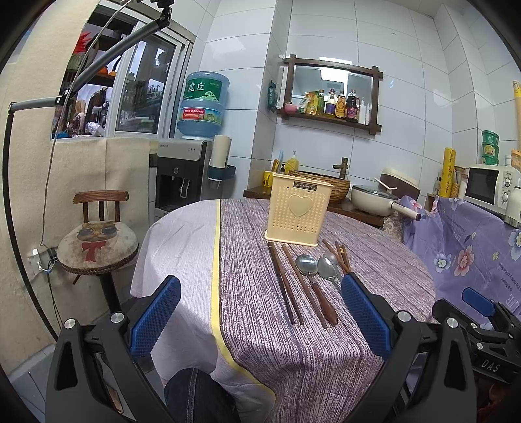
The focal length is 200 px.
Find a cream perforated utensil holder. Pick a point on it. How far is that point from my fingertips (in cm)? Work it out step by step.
Where the fingertips would meet: pixel (260, 270), depth ~ 13.1 cm
Cream perforated utensil holder: pixel (299, 201), depth ~ 44.5 cm
Ahead = object depth - fingertip depth = 44.5 - 13.1 = 31.4 cm
Right of the fingertips ~ 8.7 cm
Down from the fingertips ~ -7.2 cm
Total distance = sqrt(ahead**2 + right**2 + down**2) = sqrt(31.4**2 + 8.7**2 + (-7.2)**2) = 33.4 cm
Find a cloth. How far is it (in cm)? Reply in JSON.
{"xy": [228, 328], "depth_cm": 20.6}
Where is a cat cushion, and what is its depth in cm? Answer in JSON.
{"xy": [96, 247], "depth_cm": 45.7}
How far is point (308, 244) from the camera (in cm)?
47.5
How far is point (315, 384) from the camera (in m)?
0.181
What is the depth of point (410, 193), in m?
0.996
